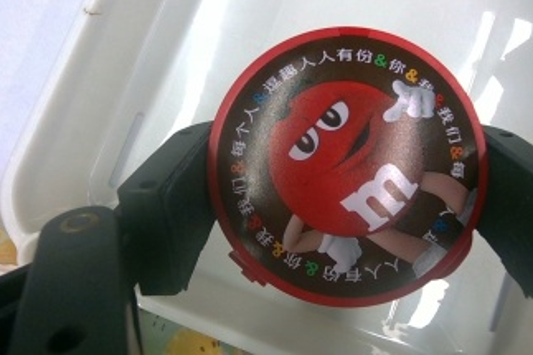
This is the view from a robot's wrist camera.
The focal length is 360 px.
Verify: width of the round red candy tin > 3 centimetres? Yes.
Find the distance between the round red candy tin and the camera. Answer in centimetres. 7.3 centimetres.
